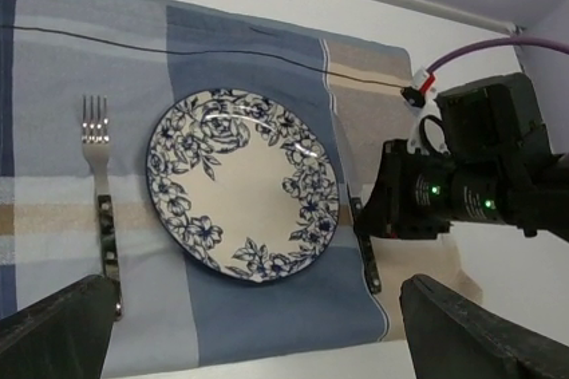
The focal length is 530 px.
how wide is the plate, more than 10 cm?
yes

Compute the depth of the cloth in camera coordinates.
51 cm

